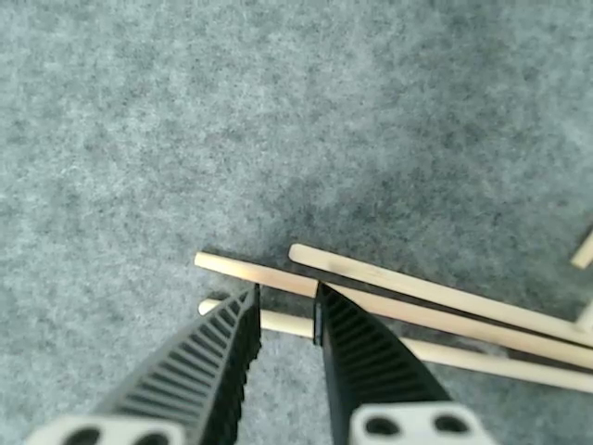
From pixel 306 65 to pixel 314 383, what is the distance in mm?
104

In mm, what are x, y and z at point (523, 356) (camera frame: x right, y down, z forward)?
(76, 44, 139)

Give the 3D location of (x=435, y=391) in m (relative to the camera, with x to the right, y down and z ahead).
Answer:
(0.027, 0.033, 0.082)

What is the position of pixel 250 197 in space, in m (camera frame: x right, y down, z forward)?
(-0.015, -0.008, 0.137)

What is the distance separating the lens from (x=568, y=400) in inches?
5.46

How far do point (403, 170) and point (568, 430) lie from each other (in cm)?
10.3

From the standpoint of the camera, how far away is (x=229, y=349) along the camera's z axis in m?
0.10

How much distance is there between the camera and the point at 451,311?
138 mm

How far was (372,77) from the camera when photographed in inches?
5.30

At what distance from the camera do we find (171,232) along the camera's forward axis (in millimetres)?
139

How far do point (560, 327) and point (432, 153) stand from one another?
0.07 m

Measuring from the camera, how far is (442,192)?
0.447ft

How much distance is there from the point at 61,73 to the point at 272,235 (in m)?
0.09

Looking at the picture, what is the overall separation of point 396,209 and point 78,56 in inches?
4.52

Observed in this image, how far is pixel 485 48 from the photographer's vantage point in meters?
0.13

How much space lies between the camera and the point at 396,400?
81mm

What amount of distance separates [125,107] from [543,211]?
14.0 centimetres

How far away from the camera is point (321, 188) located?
13.7 cm
